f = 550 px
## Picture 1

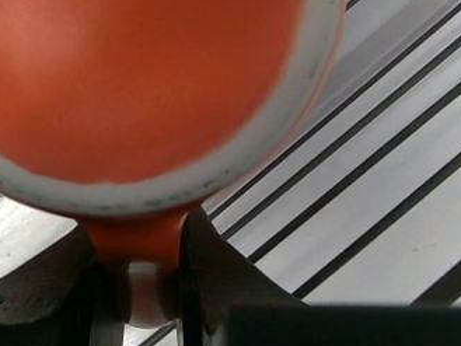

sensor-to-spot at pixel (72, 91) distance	0.072 metres.
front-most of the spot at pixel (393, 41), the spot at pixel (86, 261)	The spot at pixel (86, 261).
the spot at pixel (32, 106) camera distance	0.072 metres.
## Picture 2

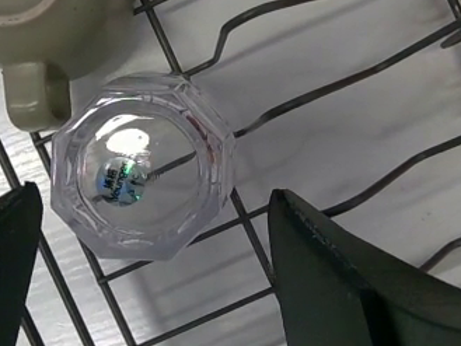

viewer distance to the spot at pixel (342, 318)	0.090 metres.
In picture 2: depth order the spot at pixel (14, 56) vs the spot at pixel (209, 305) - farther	The spot at pixel (209, 305).
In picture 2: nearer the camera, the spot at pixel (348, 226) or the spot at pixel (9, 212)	The spot at pixel (9, 212).
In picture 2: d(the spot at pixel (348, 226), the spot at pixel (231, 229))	0.051 metres.
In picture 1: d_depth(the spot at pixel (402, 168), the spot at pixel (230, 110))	0.183 metres.
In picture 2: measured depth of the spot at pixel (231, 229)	0.240 metres.
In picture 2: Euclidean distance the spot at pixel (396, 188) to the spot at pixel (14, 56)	0.167 metres.
